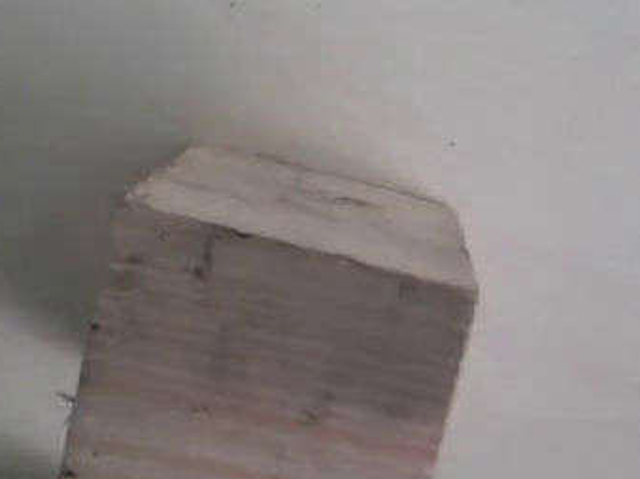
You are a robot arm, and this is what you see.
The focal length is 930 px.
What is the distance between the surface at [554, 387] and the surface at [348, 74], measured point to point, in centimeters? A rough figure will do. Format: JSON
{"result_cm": 7}

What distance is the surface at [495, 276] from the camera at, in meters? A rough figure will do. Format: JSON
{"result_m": 0.18}

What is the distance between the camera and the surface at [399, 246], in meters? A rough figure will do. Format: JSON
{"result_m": 0.13}

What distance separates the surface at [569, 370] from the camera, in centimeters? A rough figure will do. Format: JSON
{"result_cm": 18}

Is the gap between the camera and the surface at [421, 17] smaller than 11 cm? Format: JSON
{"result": false}

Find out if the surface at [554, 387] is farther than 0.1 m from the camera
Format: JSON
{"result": true}

